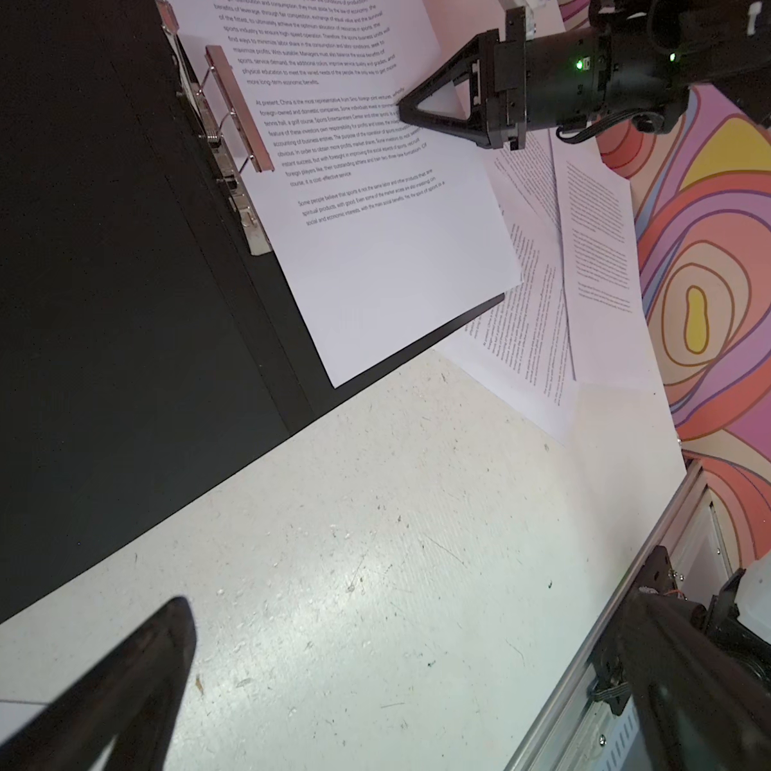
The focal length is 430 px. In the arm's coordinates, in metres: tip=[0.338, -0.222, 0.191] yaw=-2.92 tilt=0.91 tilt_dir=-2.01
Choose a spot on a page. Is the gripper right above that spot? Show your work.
Page: at (381, 218)
Where the gripper would land: (194, 540)
Gap right in the image ~ 0.117 m
Gap up in the image ~ 0.218 m
Image right, in the arm's axes = (cos(yaw), sin(yaw)) = (cos(-2.92), sin(-2.92)) = (-0.976, -0.220)
Image up, in the arm's axes = (-sin(yaw), cos(yaw)) = (0.220, -0.976)
Move = gap right * image right + gap up * image up = 0.117 * (-0.976, -0.220) + 0.218 * (0.220, -0.976) = (-0.066, -0.239) m
Target = tip + move = (0.338, -0.222) + (-0.066, -0.239) = (0.272, -0.461) m
Distance to move = sqrt((-0.066)**2 + (-0.239)**2) = 0.248 m
Lined up (within 0.02 m)? 0.248 >= 0.02, so no
